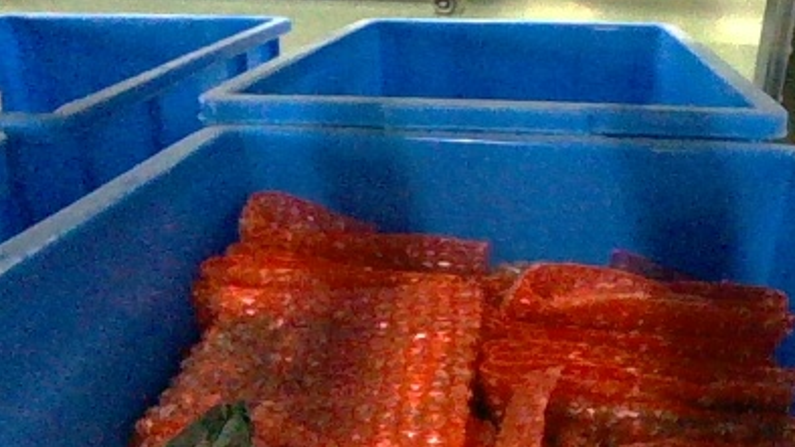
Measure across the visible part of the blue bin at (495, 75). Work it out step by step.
Real size ≈ 35.9 cm
Edges: (256, 69), (752, 83)
Apparent size = √((752 − 256)² + (83 − 69)²) = 496 px
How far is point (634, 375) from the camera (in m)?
0.37
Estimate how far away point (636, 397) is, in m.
0.37
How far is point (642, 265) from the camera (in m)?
0.48
